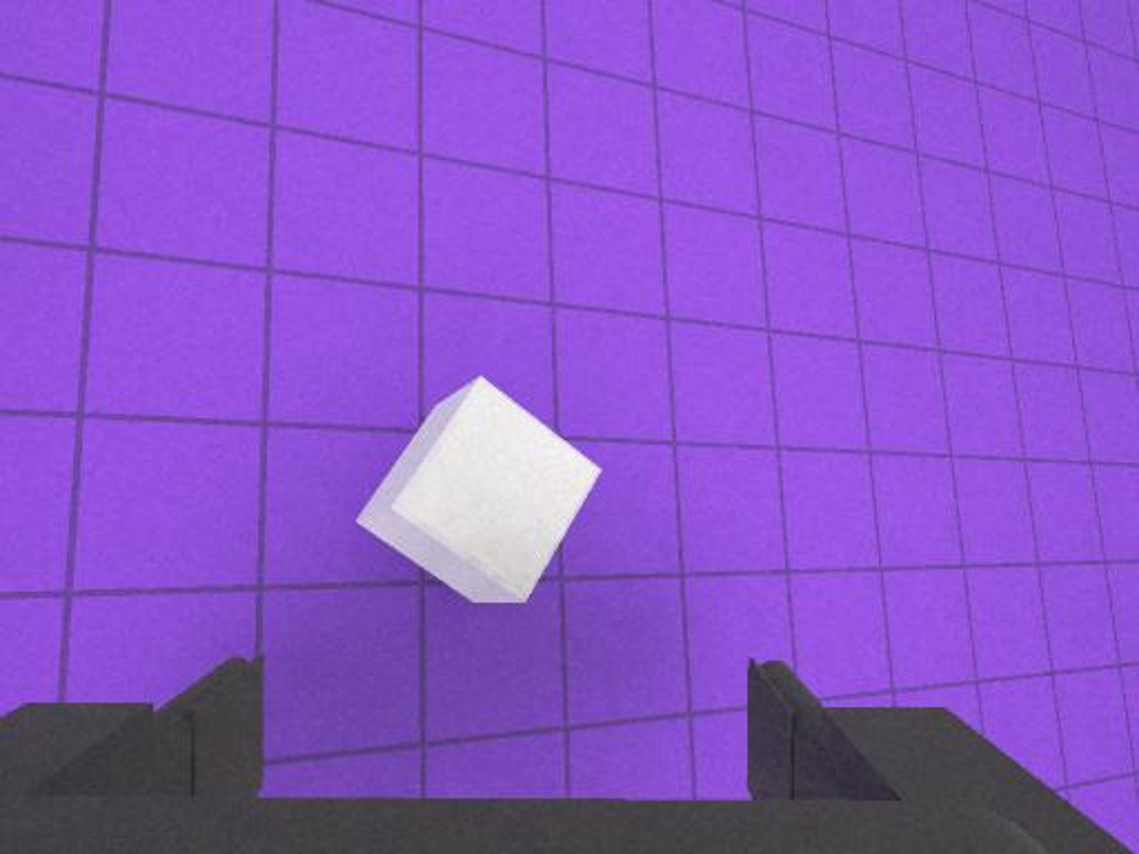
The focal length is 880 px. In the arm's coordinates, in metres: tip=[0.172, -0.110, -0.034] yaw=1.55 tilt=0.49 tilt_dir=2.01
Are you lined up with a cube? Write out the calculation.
Cube: pixel (481, 494)
Spot straight below the gripper: (407, 689)
Error right in the image ≈ 0.004 m
Error up in the image ≈ 0.043 m
Image right, in the arm's axes = (cos(yaw), sin(yaw)) = (cos(1.55), sin(1.55)) = (0.021, 1.000)
Image up, in the arm's axes = (-sin(yaw), cos(yaw)) = (-1.000, 0.021)
Move = error right × image right + error up × image up = 0.004 × (0.021, 1.000) + 0.043 × (-1.000, 0.021) = (-0.043, 0.005) m
New position = tip + move = (0.172, -0.110) + (-0.043, 0.005) = (0.129, -0.105) m
Length of the move = √((-0.043)² + 0.005²) = 0.043 m
Lined up (within 0.02 m)? 0.043 ≥ 0.02, so no
